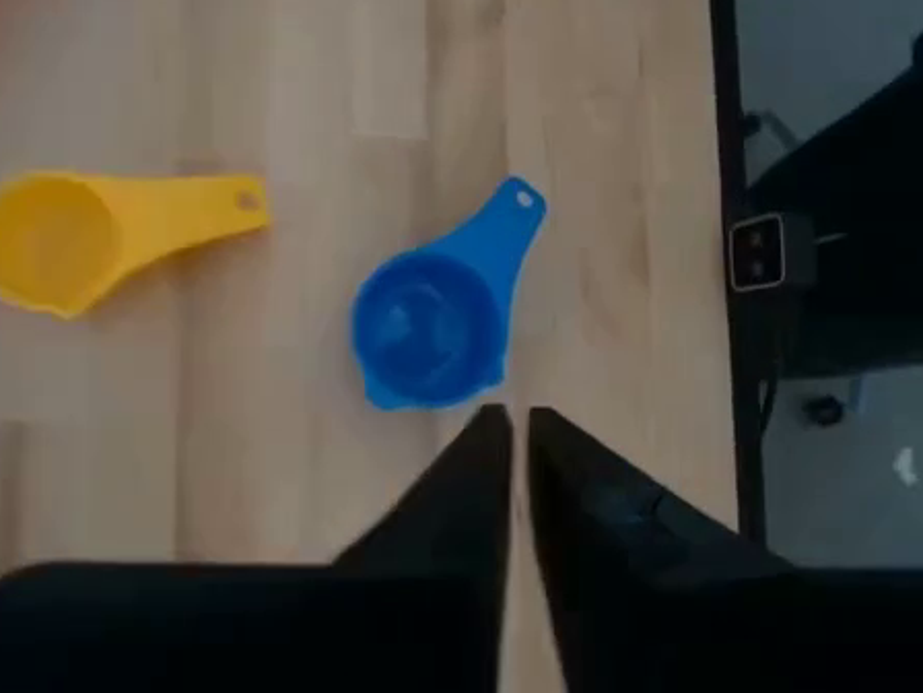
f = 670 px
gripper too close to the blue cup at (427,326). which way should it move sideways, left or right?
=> right
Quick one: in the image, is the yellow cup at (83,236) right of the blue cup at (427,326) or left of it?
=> left
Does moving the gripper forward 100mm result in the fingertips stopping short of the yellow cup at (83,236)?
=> yes
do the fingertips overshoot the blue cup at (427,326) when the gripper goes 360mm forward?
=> yes
